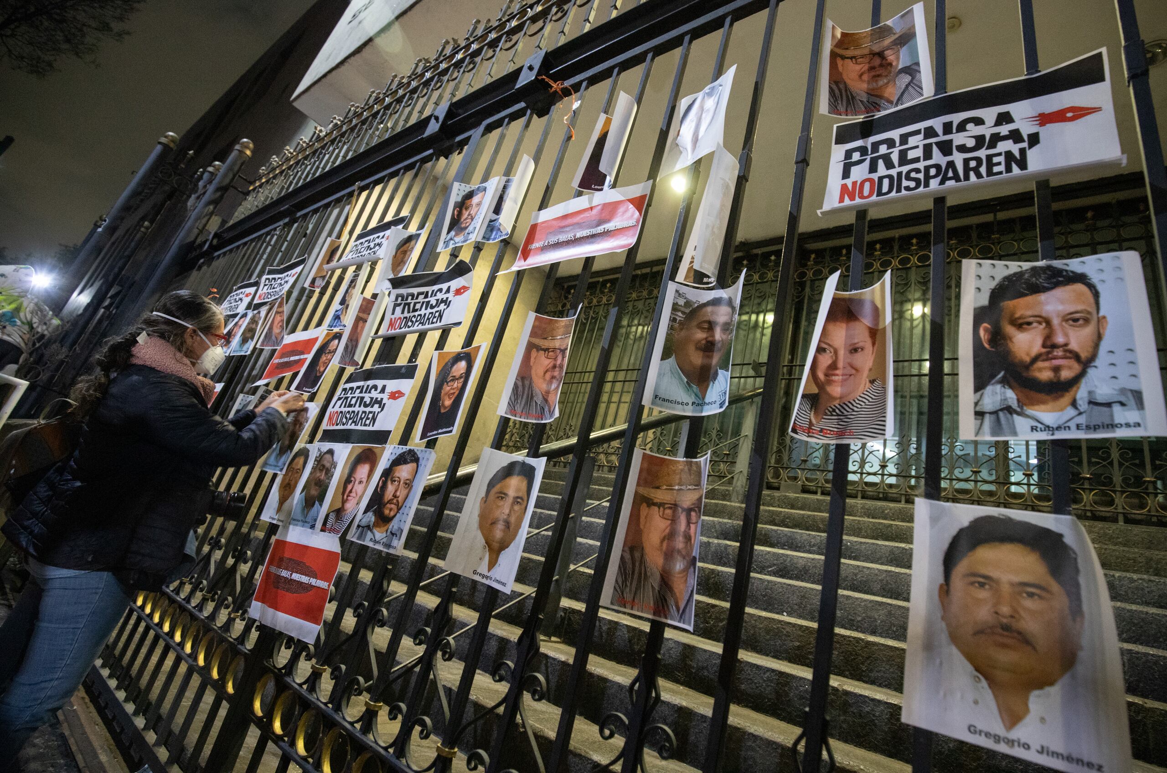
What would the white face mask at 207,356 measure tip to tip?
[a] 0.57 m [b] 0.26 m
b
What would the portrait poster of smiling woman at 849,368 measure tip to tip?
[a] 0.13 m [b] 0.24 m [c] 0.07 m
b
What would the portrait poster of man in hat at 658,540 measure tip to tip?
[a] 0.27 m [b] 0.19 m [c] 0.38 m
a
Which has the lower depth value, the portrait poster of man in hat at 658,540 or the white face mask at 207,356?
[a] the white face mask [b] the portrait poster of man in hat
b
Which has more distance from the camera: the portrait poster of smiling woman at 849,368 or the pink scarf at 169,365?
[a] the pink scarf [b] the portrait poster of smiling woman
a
